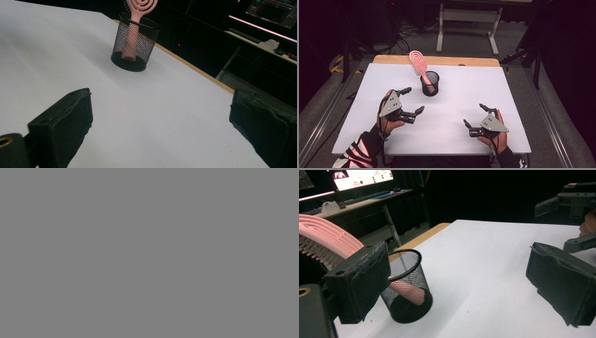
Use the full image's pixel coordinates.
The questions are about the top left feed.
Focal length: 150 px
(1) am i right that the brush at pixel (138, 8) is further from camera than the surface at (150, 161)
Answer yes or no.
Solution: Yes.
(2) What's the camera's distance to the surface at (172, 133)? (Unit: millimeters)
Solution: Roughly 219 mm.
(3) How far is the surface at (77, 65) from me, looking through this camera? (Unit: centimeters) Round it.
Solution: Roughly 28 cm.
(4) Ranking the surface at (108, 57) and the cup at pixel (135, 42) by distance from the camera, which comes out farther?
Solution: The surface at (108, 57).
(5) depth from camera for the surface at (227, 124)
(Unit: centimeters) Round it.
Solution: Roughly 28 cm.
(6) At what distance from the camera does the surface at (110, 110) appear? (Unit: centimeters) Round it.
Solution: Roughly 21 cm.
